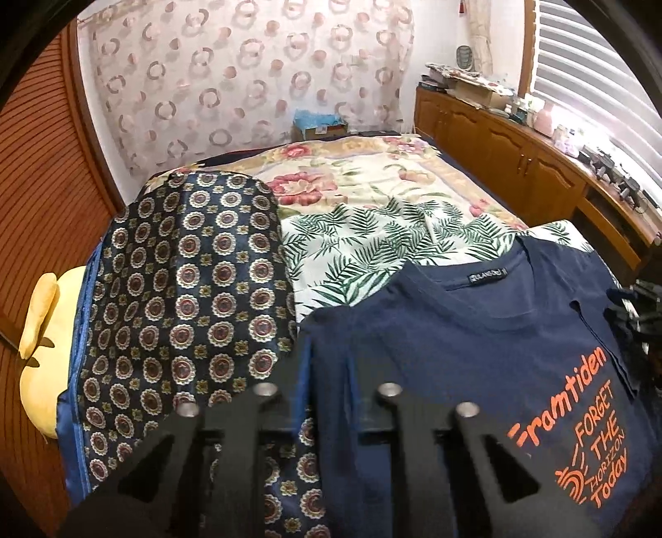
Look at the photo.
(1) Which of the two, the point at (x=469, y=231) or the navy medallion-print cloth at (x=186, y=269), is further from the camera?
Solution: the point at (x=469, y=231)
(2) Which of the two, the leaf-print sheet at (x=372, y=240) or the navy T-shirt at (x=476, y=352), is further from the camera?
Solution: the leaf-print sheet
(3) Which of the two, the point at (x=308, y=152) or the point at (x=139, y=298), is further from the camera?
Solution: the point at (x=308, y=152)
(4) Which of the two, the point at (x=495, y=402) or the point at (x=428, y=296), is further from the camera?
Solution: the point at (x=428, y=296)
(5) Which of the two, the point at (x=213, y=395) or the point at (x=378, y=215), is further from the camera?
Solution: the point at (x=378, y=215)
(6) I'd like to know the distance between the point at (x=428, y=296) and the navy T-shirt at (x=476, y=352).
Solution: ~7 cm
